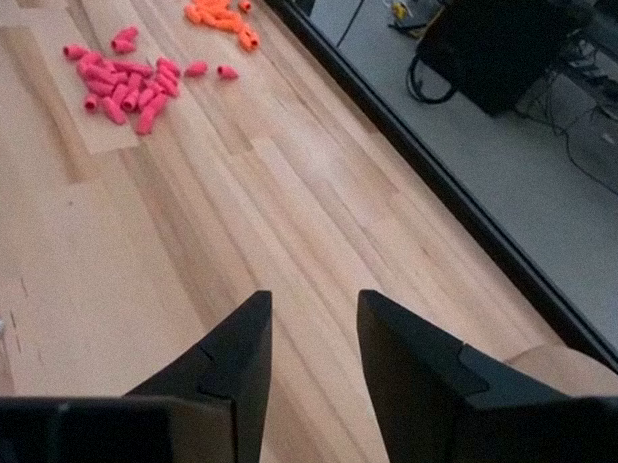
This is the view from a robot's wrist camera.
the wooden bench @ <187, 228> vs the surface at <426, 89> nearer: the wooden bench @ <187, 228>
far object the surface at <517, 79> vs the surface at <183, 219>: the surface at <517, 79>
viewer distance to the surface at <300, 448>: 25.4 cm
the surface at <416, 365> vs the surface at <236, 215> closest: the surface at <416, 365>
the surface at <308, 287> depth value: 32.6 cm
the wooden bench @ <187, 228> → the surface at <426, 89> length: 219.8 cm
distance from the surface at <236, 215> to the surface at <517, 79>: 227.4 cm
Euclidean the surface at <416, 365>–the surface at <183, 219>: 27.5 cm
